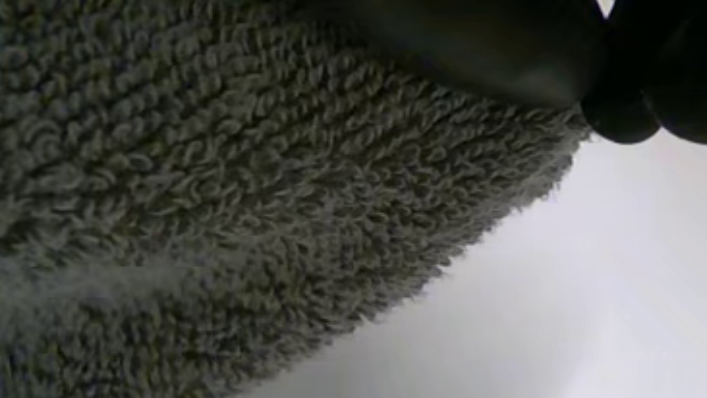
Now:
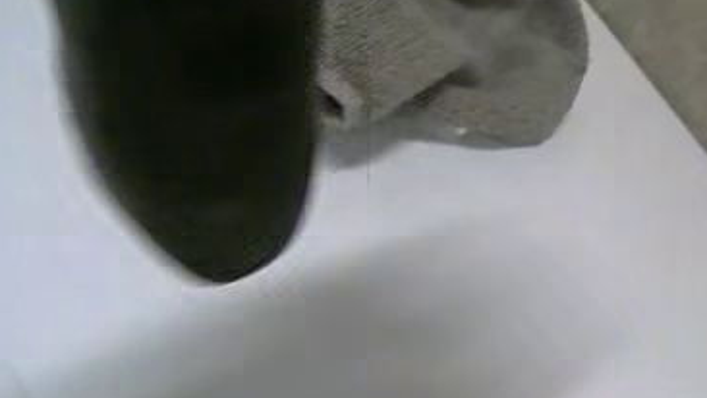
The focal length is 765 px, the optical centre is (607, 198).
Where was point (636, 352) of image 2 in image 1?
[634, 242]
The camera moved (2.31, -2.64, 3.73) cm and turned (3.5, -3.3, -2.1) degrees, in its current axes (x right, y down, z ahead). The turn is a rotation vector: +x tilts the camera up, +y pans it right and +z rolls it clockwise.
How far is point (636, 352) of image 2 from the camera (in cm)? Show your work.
Match in image 1: (634, 242)
Lens distortion: small
Without the rotation = (634, 242) rotated by (-3.5, 3.3, 2.1) degrees = (676, 291)
Parallax in y = 291 - 352 = -61 px
Pixels from centre = 291 - 198 = 93 px
Depth = (focal length * move down - pixels from centre * move ahead) / parallax = (765 * (-2.64) - 93 * 3.73) / (-61) = (-2019.6 - 346.89) / (-61) = -2366.49 / (-61) = 38.8 cm
